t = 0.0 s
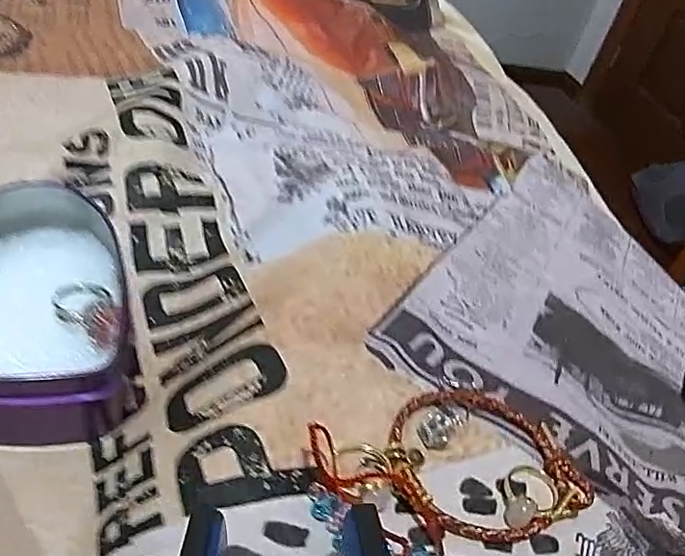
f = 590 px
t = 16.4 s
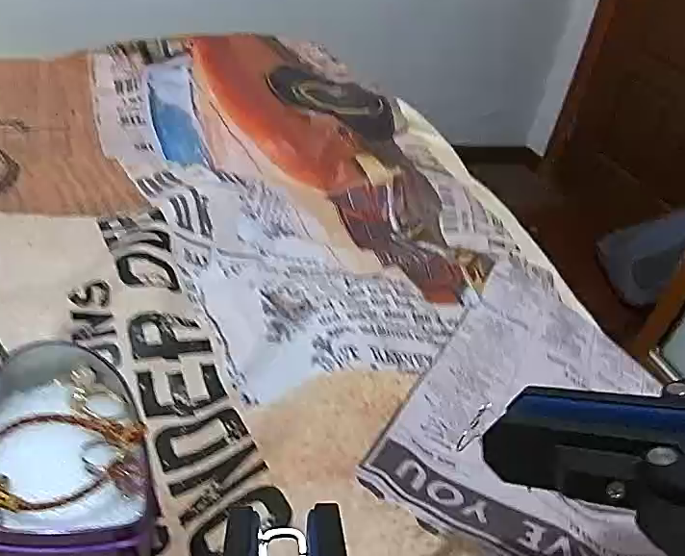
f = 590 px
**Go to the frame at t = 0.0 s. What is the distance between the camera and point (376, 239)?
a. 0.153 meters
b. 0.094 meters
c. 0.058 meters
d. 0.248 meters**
d

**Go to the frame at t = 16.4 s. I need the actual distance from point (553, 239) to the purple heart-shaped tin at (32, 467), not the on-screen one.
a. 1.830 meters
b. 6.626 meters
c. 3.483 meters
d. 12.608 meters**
a

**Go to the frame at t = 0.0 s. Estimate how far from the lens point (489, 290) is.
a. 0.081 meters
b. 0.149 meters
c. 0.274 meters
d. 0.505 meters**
c

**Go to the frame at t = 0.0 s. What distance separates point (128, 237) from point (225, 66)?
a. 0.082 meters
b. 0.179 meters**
b

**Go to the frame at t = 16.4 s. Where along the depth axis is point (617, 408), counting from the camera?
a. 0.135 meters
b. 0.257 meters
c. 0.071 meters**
a

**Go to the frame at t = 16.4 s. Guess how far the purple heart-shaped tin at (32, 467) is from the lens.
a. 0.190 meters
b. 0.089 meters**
a

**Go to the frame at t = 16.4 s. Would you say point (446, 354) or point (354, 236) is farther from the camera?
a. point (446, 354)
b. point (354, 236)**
b

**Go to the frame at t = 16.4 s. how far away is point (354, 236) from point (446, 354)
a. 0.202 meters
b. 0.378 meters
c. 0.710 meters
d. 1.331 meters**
a

